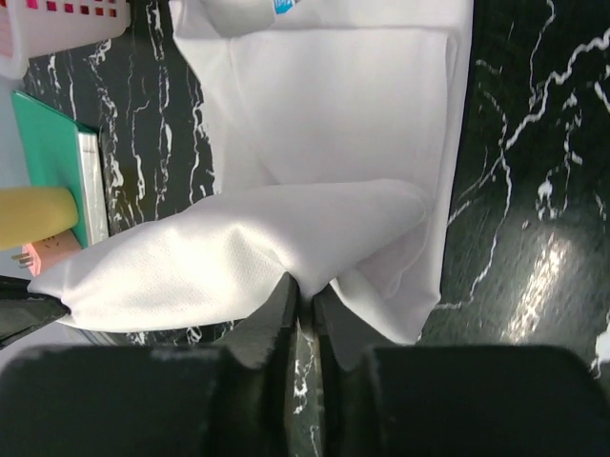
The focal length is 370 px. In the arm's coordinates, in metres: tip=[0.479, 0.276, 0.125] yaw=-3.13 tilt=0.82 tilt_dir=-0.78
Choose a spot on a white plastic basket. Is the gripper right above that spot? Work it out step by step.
White plastic basket: at (36, 28)
Where the gripper would land: (413, 218)
Gap right in the picture ≈ -0.255 m
Gap up in the picture ≈ 0.123 m
Picture right, in the arm's axes = (cos(yaw), sin(yaw)) = (cos(-3.13), sin(-3.13)) = (-1.000, -0.012)
Picture up, in the arm's axes = (-sin(yaw), cos(yaw)) = (0.012, -1.000)
Move = gap right * picture right + gap up * picture up = -0.255 * (-1.000, -0.012) + 0.123 * (0.012, -1.000) = (0.256, -0.120) m
New position = tip + move = (0.479, 0.276) + (0.256, -0.120) = (0.735, 0.156) m
Distance to move = sqrt(0.256^2 + (-0.120)^2) = 0.283 m
Lined up (within 0.02 m)? 0.283 >= 0.02, so no
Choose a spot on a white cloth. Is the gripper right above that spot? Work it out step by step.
White cloth: at (344, 90)
Where the gripper would land: (413, 218)
Gap right in the picture ≈ -0.045 m
Gap up in the picture ≈ 0.076 m
Picture right, in the arm's axes = (cos(yaw), sin(yaw)) = (cos(-3.13), sin(-3.13)) = (-1.000, -0.012)
Picture up, in the arm's axes = (-sin(yaw), cos(yaw)) = (0.012, -1.000)
Move = gap right * picture right + gap up * picture up = -0.045 * (-1.000, -0.012) + 0.076 * (0.012, -1.000) = (0.046, -0.075) m
New position = tip + move = (0.479, 0.276) + (0.046, -0.075) = (0.525, 0.201) m
Distance to move = sqrt(0.046^2 + (-0.075)^2) = 0.088 m
Lined up (within 0.02 m)? 0.088 >= 0.02, so no
